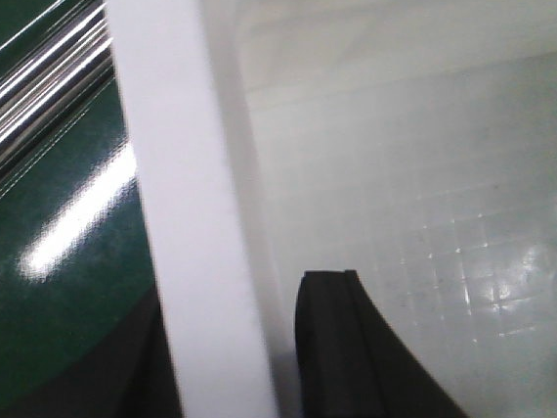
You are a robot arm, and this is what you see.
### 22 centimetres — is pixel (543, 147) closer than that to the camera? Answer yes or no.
No.

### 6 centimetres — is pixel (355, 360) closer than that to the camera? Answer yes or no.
No.

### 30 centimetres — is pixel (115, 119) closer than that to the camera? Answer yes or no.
No.

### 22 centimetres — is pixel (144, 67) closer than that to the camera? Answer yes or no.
Yes.

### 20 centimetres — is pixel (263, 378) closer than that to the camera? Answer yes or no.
Yes.

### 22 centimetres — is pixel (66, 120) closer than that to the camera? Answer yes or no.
No.

